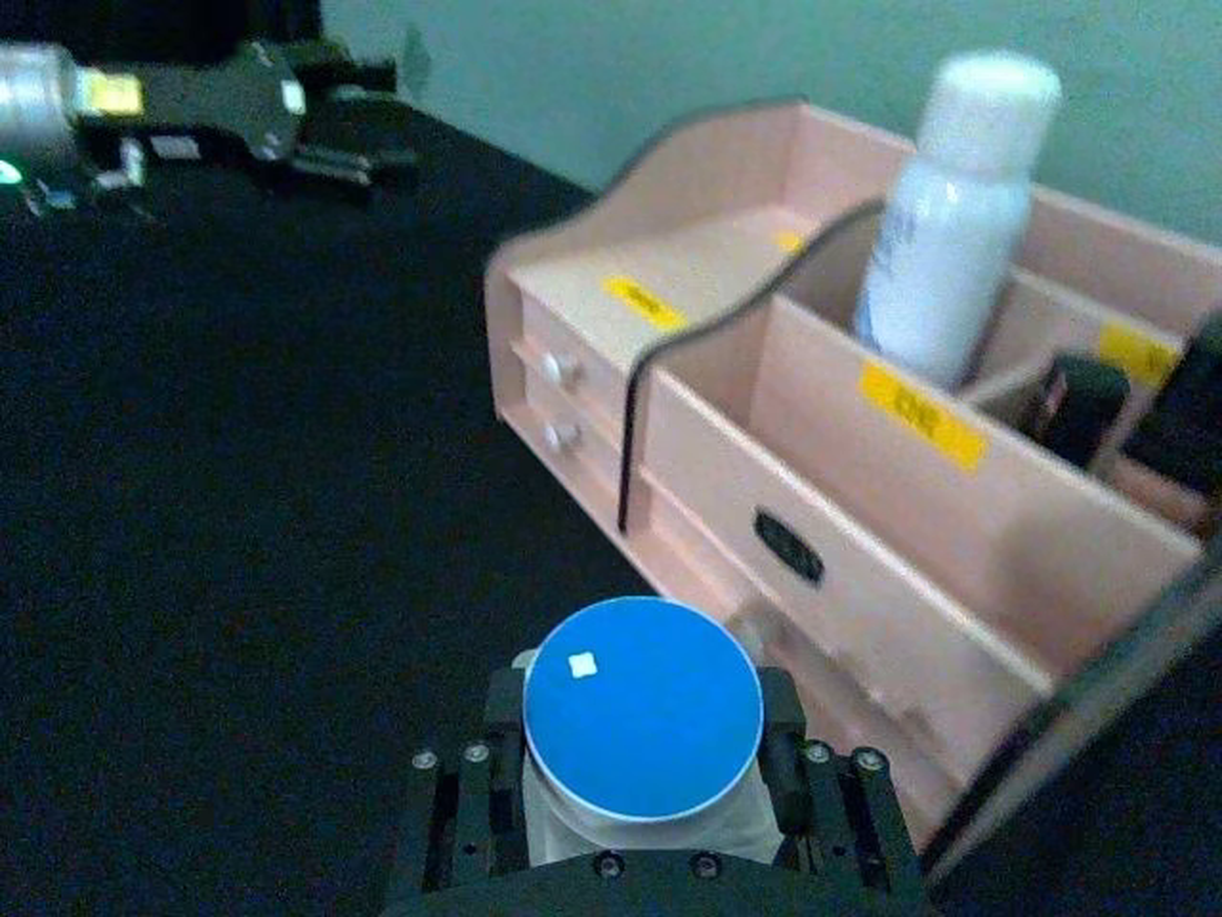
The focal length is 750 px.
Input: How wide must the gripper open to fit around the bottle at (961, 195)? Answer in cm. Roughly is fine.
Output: 4 centimetres
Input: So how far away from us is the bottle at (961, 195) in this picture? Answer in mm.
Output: 228 millimetres
